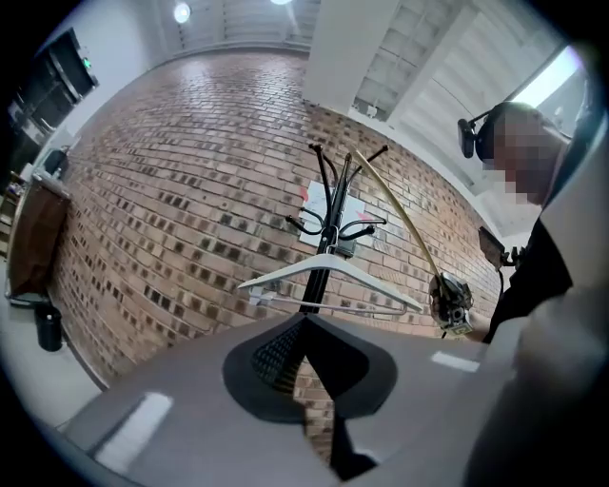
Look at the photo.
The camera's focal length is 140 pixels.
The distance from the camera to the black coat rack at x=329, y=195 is 38.0 cm.
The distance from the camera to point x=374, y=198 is 72.4 cm.
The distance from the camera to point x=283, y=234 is 58.6 cm.
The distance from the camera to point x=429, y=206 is 81.6 cm.
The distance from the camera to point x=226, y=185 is 59.6 cm.
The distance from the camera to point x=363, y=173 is 75.6 cm.
